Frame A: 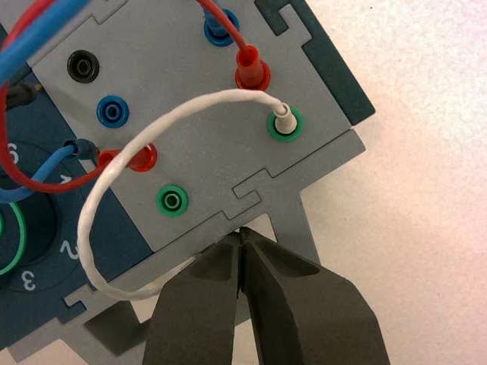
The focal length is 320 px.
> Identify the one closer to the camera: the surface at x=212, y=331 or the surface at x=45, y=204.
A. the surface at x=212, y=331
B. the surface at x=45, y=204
A
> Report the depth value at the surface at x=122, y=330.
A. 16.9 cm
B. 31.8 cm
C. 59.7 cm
A
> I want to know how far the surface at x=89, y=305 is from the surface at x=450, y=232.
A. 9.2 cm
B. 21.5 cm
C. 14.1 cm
B
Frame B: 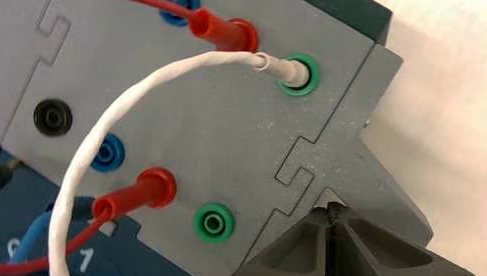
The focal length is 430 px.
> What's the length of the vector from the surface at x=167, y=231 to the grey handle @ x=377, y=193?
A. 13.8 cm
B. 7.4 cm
B
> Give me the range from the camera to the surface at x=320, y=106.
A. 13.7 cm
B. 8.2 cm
A
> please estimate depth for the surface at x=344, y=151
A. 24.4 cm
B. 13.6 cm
B
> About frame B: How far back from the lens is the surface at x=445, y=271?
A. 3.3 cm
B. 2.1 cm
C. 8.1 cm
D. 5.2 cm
C
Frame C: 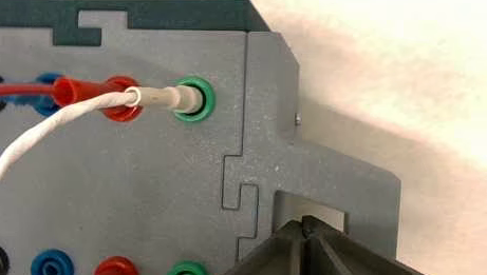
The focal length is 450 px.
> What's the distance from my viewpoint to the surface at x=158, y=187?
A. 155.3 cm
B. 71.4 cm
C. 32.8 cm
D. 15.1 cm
D
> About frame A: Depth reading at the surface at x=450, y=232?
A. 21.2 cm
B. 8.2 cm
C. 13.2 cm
A
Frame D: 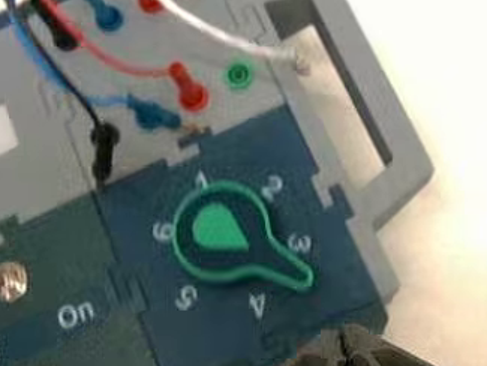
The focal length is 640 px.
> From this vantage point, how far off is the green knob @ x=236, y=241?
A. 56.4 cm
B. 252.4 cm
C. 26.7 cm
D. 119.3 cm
C
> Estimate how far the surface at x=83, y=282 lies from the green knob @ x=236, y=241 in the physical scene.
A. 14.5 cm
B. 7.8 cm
B
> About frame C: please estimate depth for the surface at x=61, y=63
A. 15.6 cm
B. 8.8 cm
A
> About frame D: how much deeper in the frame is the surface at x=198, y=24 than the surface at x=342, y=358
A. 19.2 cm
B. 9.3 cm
A
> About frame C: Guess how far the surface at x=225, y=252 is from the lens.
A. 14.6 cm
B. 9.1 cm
A
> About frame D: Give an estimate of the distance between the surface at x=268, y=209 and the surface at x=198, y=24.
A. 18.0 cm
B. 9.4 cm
B
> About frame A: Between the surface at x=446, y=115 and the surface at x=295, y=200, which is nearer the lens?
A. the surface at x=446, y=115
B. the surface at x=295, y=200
B
